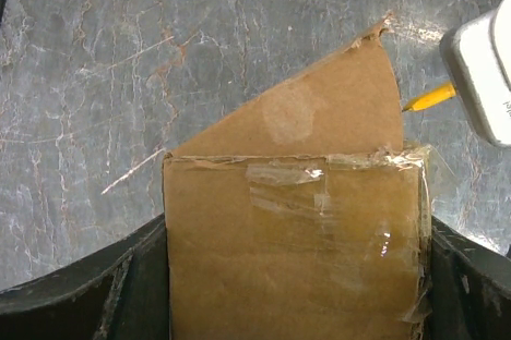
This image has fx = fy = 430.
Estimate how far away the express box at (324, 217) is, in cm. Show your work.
Actual span ≈ 6.9 cm
Edge pixels: (166, 225), (430, 213)
Span in pixels = √((430 − 166)² + (225 − 213)²) = 264 px
Depth = focal length × actual span ÷ span in pixels = 430 × 6.9 ÷ 264 = 11.2 cm
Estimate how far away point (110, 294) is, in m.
0.082
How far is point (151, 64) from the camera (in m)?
0.340
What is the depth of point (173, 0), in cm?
33.4
